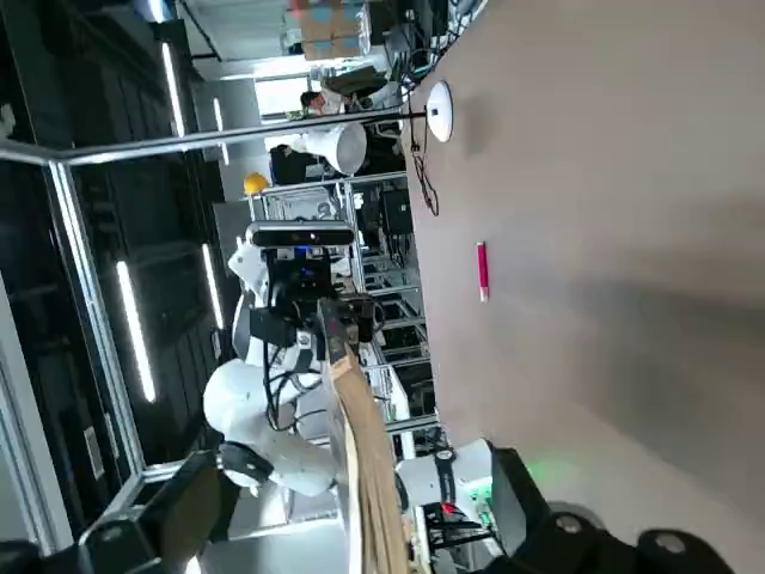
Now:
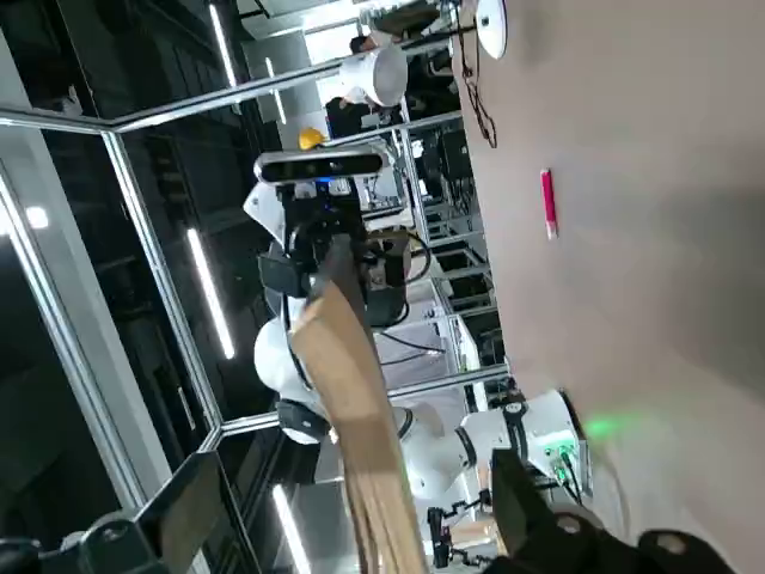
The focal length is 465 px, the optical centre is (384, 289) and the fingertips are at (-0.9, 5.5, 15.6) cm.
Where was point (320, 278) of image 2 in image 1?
[334, 338]
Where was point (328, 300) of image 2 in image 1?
[350, 357]
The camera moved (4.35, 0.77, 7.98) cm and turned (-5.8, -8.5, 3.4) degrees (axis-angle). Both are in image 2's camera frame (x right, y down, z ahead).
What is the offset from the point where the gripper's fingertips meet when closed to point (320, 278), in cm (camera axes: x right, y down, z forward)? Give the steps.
Match in image 1: (334, 338)
Lens distortion: small
Corrected for the turn = (334, 338) rotated by (5.8, 8.5, -3.4) degrees = (405, 291)
Parallax in x = 405 - 320 = 85 px
Pixels from centre = 405 - 384 = 21 px
Depth = (focal length × move right - pixels from centre × move ahead) / parallax = (465 × 4.35 - 21 × 7.98) / 85 = (2022.75 - 167.58) / 85 = 1855.17 / 85 = 21.8 cm
Right of the camera = (x - centre x) × depth / focal length = (320 - 384) × 21.8 / 465 = -3.0 cm
Down from the camera = (y - centre y) × depth / focal length = (278 - 289) × 21.8 / 465 = -0.5 cm
Offset = (right, down, depth) - fingertips = (-3.0, -0.5, 21.8) - (-0.9, 5.5, 15.6) = (-2.1, -6.0, 6.2) cm
Between the fingers? no
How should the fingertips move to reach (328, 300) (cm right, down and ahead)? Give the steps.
Match in image 1: (350, 357)
Lens distortion: small
Corrected for the turn = (350, 357) rotated by (5.8, 8.5, -3.4) degrees = (422, 309)
Parallax in x = 422 - 328 = 94 px
Pixels from centre = 422 - 384 = 38 px
Depth = (focal length × move right - pixels from centre × move ahead) / parallax = (465 × 4.35 - 38 × 7.98) / 94 = (2022.75 - 303.24) / 94 = 1719.51 / 94 = 18.3 cm
Right of the camera = (x - centre x) × depth / focal length = (328 - 384) × 18.3 / 465 = -2.2 cm
Down from the camera = (y - centre y) × depth / focal length = (300 - 289) × 18.3 / 465 = 0.4 cm
Offset = (right, down, depth) - fingertips = (-2.2, 0.4, 18.3) - (-0.9, 5.5, 15.6) = (-1.3, -5.1, 2.7) cm
Between the fingers? no
